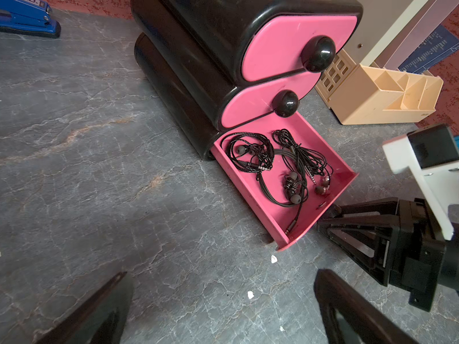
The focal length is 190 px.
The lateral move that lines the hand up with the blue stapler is eleven inches left.
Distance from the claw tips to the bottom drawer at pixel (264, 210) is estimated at five inches.
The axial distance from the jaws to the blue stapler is eleven inches.
